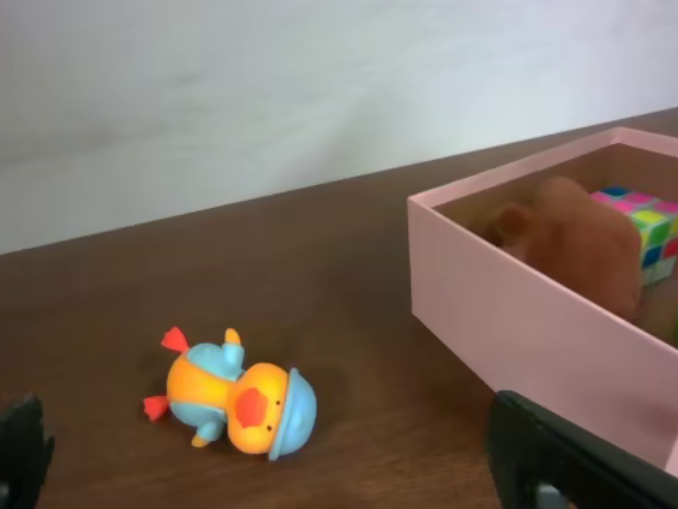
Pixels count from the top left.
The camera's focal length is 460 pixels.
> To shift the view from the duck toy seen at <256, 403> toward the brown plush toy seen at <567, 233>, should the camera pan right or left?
right
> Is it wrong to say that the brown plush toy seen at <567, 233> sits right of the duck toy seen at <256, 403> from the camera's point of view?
no
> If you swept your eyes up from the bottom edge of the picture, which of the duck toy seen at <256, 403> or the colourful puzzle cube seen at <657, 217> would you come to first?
the duck toy
